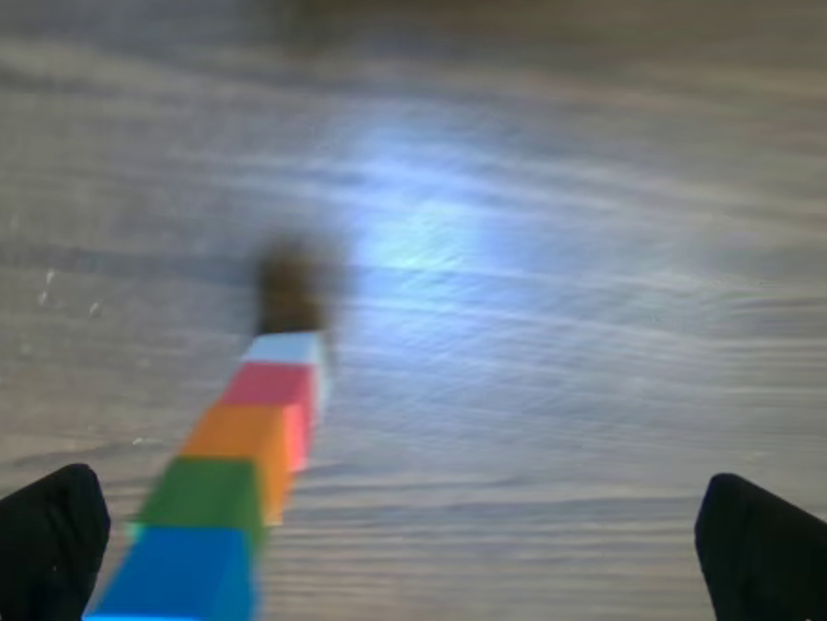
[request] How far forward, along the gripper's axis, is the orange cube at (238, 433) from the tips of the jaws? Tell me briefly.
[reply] The orange cube at (238, 433): 6.7 cm.
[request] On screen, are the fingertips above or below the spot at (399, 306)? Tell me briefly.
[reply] In the picture, the fingertips are below the spot at (399, 306).
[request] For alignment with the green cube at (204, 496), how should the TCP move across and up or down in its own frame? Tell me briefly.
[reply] The gripper should go 5.1 cm left and 4.0 cm down.
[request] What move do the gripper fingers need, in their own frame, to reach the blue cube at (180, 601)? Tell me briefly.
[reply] Travel 4.6 cm left, 3.9 cm down and 1.0 cm forward.
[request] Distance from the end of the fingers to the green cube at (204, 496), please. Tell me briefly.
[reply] About 7.7 cm from the green cube at (204, 496).
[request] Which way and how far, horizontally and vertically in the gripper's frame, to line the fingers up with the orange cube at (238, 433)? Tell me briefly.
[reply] The gripper should go 4.9 cm left and 4.1 cm down.
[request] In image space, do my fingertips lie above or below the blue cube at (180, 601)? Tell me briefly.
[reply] In the 2D image, the fingertips are above the blue cube at (180, 601).
